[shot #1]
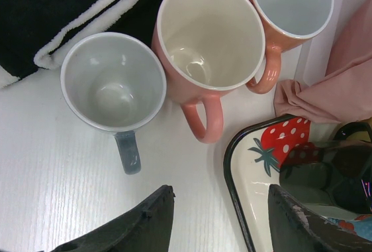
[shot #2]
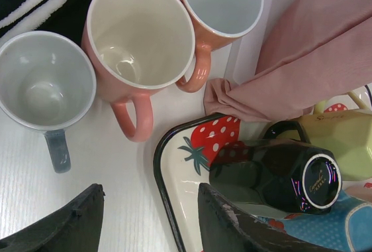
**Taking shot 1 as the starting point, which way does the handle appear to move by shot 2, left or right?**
left

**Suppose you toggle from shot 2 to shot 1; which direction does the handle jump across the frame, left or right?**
right

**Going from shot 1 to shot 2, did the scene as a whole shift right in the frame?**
no

